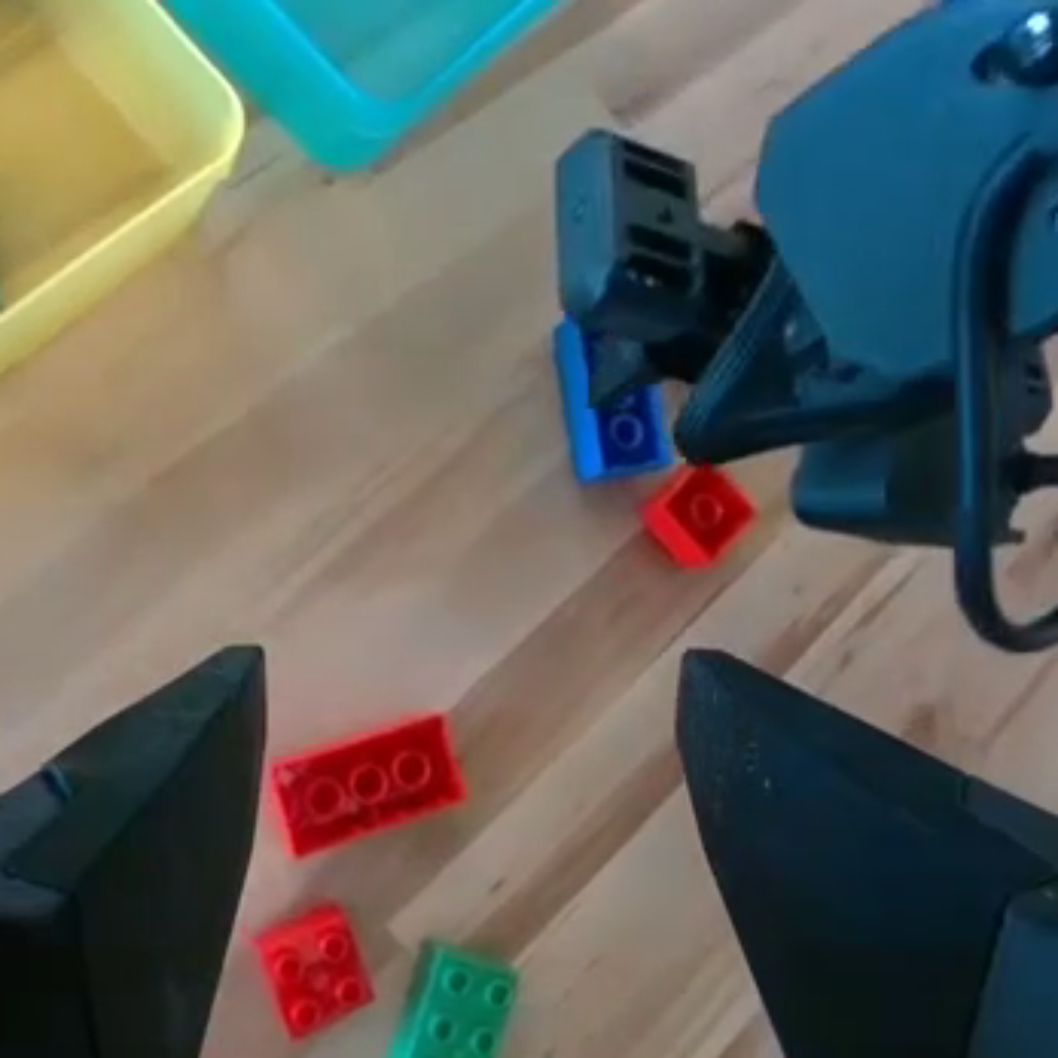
Query: Horizontally speaking, is the blue brick at 620,440 between the red block at 355,788 and the left edge of the image?
Result: no
Query: If the blue brick at 620,440 had been mistakenly moved to exactly where the red block at 355,788 is, which way would it need to go back in the image, left or right?
Result: right
